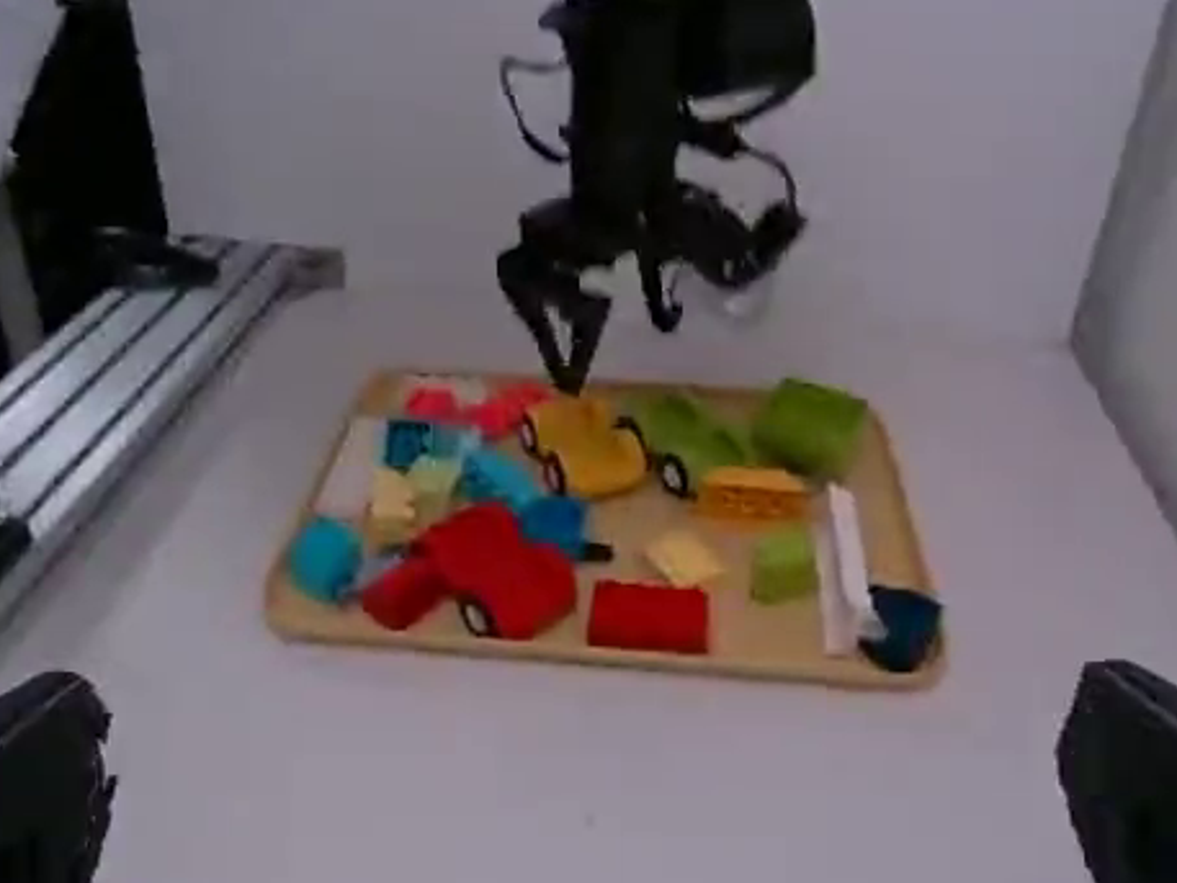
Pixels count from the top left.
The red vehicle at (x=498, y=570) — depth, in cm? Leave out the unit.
55.8
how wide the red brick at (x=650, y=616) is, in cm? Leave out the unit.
3.6
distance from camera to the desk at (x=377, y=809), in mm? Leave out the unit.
464
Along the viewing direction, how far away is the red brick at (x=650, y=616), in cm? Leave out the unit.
54.2
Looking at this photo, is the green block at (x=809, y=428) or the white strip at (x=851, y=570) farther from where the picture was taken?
green block
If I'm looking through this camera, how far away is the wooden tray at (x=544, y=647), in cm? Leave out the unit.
53.9
